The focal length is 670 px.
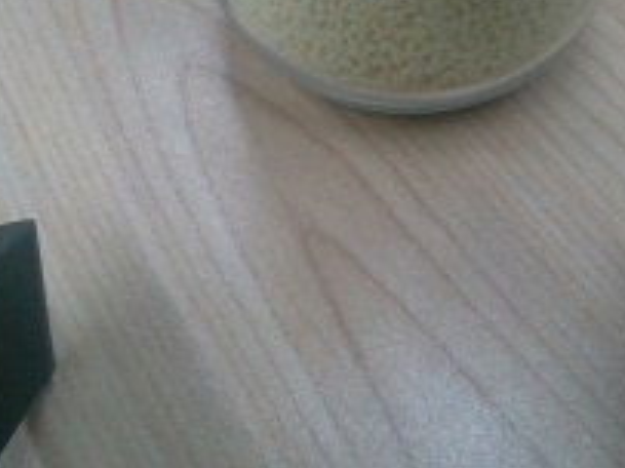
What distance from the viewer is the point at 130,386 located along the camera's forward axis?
0.086 meters

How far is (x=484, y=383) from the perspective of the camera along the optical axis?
84mm

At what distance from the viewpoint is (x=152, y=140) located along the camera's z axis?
10.1 cm

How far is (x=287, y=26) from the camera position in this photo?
0.288ft

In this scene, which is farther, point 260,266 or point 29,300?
point 260,266

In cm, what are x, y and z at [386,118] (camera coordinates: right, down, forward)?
(1.1, -1.8, 10.1)

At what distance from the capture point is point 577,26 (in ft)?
0.299

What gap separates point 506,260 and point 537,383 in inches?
0.66

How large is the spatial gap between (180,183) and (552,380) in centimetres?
5.7

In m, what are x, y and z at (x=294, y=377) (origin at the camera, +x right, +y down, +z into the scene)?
(-0.002, 0.018, 0.085)

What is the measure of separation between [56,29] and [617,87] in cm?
9.1

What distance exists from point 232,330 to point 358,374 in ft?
0.056

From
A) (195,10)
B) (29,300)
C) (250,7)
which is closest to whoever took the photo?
(29,300)

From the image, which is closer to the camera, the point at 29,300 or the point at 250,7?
the point at 29,300

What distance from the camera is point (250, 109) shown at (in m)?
0.103

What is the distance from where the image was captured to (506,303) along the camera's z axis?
0.089 meters

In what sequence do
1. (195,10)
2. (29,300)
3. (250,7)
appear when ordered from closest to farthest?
(29,300), (250,7), (195,10)

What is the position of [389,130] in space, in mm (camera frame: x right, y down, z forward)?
(12, -16, 100)

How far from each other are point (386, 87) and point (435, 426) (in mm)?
44

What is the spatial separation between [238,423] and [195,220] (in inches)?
1.13

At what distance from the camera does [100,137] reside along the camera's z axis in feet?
0.332

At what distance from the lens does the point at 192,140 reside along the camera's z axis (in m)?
0.101
